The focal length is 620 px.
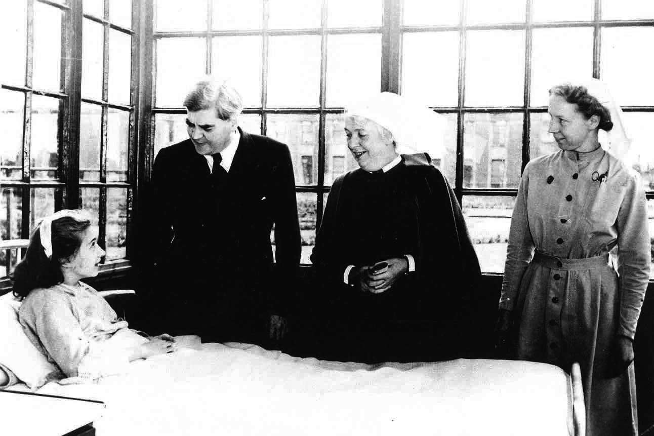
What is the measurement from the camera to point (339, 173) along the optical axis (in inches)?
144

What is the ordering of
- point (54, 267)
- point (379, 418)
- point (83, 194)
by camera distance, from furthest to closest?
point (83, 194) → point (54, 267) → point (379, 418)

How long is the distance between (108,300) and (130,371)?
0.82m

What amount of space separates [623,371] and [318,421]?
1.50 meters

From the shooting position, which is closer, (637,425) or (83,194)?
(637,425)

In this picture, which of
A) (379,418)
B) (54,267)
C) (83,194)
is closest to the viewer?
(379,418)

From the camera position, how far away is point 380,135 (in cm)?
273

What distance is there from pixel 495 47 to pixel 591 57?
504 mm

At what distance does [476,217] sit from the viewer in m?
3.48

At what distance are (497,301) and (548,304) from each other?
0.68m

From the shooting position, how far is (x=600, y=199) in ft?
8.63

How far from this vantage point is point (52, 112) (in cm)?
309

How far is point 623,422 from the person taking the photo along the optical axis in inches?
106

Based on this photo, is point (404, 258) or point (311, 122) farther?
point (311, 122)

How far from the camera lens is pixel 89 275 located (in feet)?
8.33

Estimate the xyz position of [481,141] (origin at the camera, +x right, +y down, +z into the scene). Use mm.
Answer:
(861, -427, 3469)

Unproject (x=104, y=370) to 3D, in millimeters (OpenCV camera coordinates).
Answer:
(-836, 574, 2334)

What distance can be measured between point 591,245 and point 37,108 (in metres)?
2.63

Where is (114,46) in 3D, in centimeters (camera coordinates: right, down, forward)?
(-124, -100, 361)

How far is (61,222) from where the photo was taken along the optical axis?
2.49m

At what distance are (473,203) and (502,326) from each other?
2.80 feet

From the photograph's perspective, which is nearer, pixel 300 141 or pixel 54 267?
pixel 54 267

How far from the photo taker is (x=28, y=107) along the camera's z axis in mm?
2896
